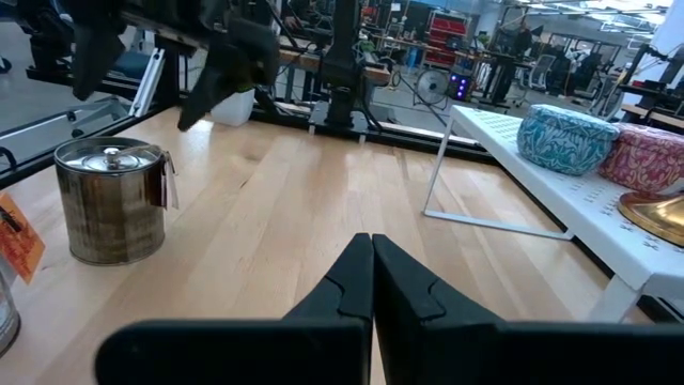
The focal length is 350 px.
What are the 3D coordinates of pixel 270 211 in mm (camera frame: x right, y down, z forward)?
(-85, 24, 420)

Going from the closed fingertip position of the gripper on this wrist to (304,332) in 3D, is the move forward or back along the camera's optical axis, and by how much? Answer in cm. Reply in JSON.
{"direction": "back", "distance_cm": 7.5}

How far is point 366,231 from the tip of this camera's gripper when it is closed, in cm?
31.3

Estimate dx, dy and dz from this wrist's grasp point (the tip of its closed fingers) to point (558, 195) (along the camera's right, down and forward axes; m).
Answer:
(0.124, -0.016, 0.103)

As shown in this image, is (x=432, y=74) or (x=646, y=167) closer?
(x=646, y=167)

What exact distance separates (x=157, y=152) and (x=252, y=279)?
13.9 centimetres

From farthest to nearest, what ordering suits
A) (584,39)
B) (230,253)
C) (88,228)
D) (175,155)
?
(584,39) → (175,155) → (230,253) → (88,228)

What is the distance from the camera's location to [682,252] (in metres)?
0.167

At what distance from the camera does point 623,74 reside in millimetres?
3551

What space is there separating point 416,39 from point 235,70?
3837mm

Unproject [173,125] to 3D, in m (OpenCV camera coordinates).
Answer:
(-0.298, -0.117, 0.615)

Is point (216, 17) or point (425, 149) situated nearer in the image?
point (216, 17)

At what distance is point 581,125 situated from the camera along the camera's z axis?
0.767 feet

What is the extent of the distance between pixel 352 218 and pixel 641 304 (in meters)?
0.347

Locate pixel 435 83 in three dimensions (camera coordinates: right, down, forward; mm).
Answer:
(1058, -1194, 3851)

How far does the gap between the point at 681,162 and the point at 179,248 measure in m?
0.403

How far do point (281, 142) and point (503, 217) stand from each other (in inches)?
15.59

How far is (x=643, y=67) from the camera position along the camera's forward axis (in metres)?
3.451

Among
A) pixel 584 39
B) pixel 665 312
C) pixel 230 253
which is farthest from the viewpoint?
pixel 584 39

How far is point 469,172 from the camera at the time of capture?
2.222ft

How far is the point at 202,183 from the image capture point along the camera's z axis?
0.450 meters

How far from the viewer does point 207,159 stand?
515 millimetres

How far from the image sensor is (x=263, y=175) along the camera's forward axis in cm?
50.2

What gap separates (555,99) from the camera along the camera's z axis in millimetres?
3840

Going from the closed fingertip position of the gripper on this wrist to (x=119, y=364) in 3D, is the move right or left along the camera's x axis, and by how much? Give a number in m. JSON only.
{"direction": "left", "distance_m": 0.032}

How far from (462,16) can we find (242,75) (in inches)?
155.59

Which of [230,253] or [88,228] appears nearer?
[88,228]
